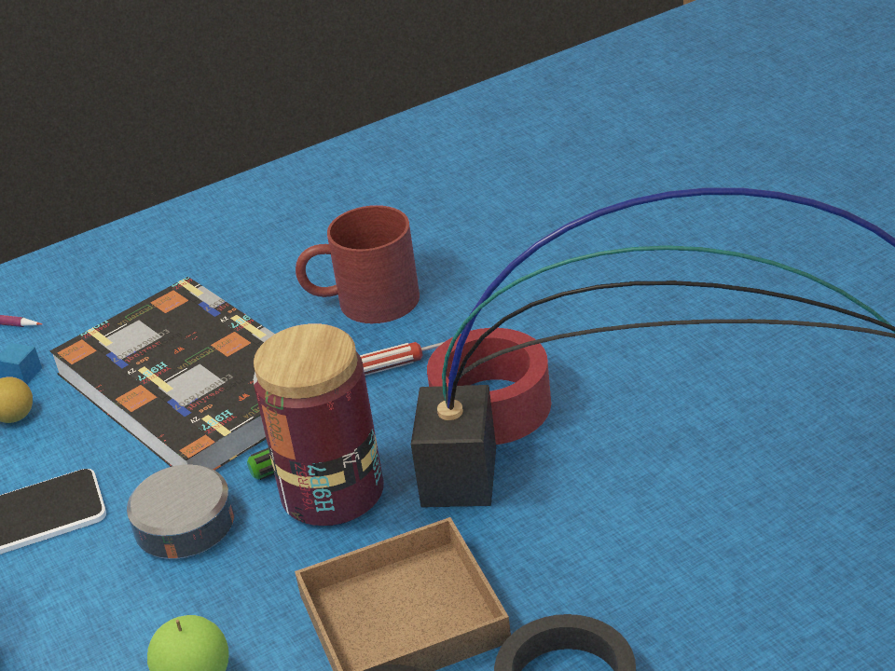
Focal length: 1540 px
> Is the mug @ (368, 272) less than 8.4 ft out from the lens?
yes
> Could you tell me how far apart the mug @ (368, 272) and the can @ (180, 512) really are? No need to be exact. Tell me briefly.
Roughly 1 ft.
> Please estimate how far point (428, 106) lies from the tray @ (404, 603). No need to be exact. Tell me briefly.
Close to 3 ft.
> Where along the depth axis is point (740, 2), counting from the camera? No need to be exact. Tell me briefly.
6 ft.
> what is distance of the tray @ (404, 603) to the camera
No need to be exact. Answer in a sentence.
It's 4 ft away.
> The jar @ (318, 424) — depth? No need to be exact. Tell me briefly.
Roughly 4 ft.
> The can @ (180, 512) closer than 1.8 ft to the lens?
no
